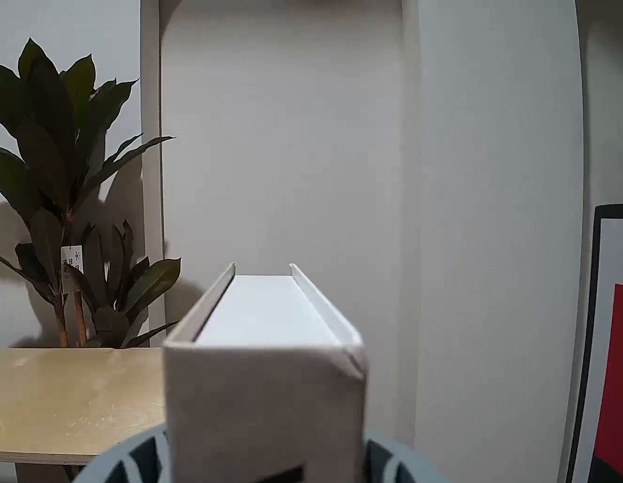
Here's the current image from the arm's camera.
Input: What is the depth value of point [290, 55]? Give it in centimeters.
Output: 153.0 centimeters
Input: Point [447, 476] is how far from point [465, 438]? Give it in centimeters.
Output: 14.1 centimeters
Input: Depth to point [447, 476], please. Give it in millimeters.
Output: 1404 millimeters
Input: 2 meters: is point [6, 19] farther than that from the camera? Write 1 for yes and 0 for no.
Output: 0
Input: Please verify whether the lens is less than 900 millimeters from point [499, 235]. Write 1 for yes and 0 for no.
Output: 0
